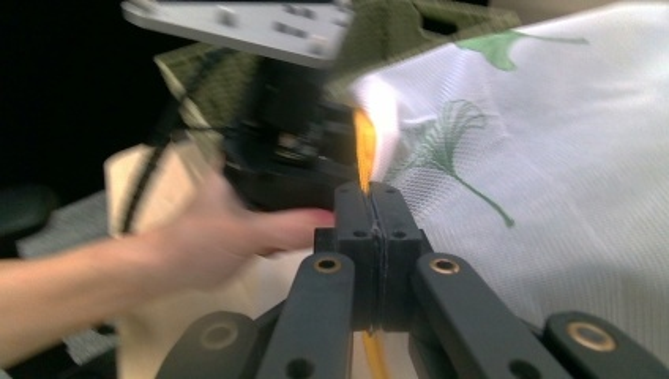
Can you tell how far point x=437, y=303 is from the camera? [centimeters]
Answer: Around 6 cm
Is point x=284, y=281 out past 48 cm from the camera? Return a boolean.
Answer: False
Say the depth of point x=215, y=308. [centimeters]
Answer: Around 30 cm
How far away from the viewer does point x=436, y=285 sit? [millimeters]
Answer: Around 64 mm
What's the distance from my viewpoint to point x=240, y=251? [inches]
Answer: Around 7 in
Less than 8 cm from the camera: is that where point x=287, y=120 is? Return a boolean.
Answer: False
